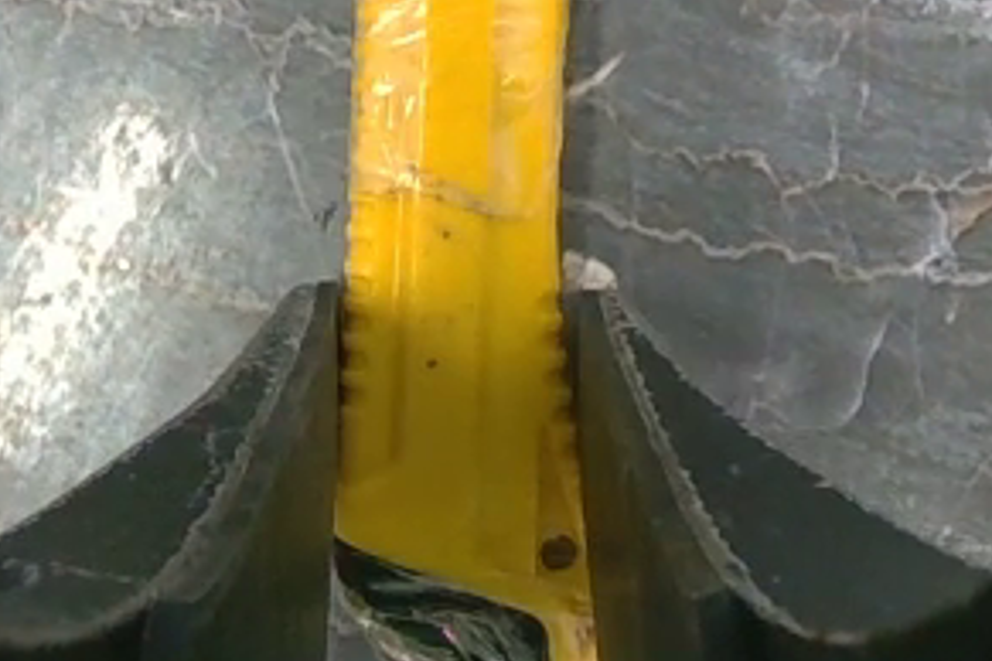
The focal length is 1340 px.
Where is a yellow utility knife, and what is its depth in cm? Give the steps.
Location: (461, 540)
Opposite edges: (357, 49), (565, 47)
Size in pixels = sqrt((565 - 357)^2 + (49 - 47)^2) = 208 px
True size ≈ 2.3 cm
Depth = focal length * true size / size in pixels = 1340 * 2.3 / 208 = 14.8 cm
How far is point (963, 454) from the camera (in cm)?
15.1
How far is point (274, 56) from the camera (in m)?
0.157
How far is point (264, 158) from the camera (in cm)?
15.7
